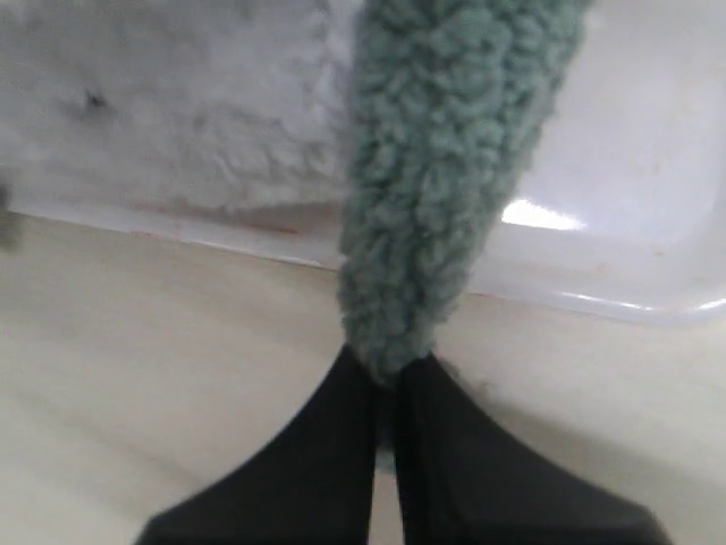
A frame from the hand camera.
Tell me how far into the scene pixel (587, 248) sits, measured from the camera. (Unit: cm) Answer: roughly 16.7 cm
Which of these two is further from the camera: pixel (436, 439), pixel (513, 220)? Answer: pixel (513, 220)
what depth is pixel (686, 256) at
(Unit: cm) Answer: roughly 16.1 cm
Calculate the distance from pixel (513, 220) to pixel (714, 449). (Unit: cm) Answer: roughly 8.5 cm
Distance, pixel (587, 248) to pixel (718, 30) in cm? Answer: roughly 7.3 cm
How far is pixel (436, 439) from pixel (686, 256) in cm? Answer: roughly 12.1 cm
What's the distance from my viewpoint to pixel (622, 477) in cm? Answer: roughly 16.3 cm
